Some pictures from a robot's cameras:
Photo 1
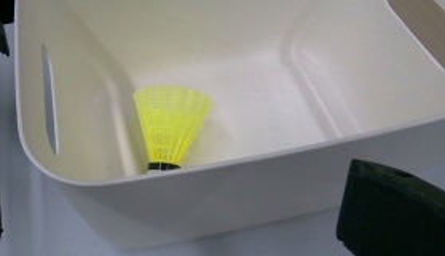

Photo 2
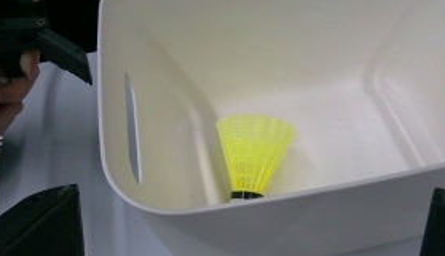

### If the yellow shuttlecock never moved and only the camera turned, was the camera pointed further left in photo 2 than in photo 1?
yes

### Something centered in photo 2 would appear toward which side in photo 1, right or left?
left

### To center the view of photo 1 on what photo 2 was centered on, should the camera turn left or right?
left

